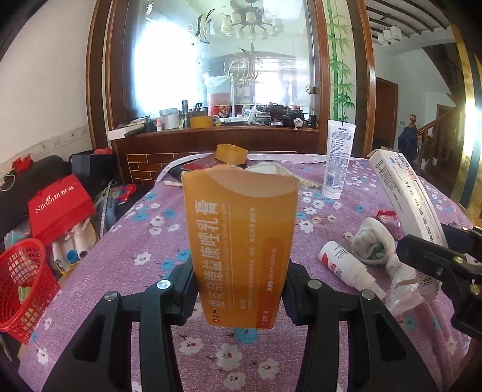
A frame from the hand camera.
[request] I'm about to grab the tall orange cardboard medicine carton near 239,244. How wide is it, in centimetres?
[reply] 4.5cm
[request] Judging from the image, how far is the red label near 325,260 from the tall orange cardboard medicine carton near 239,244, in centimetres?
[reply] 16.6cm
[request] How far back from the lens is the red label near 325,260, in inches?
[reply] 7.7in
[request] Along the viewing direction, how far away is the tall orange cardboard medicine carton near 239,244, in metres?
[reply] 0.075m
